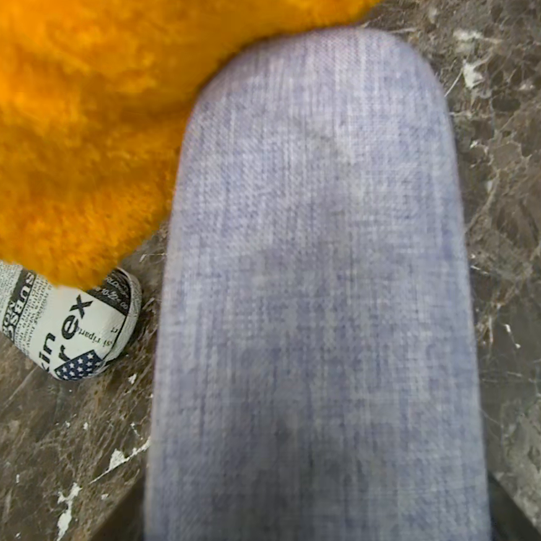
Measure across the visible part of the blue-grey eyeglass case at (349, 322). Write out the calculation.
True size: about 5.9 cm
Edges: (160, 322), (472, 322)
Apparent size = 472 - 160 = 312 px
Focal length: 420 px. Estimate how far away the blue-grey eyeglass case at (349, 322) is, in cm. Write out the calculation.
Distance = focal length * true size / apparent size = 420 * 5.9 / 312 = 7.9 cm
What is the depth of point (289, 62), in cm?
9.1
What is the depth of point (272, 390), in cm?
7.1
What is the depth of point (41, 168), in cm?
8.2
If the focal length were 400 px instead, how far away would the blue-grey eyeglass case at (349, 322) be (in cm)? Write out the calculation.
Distance = focal length * true size / apparent size = 400 * 5.9 / 312 = 7.6 cm
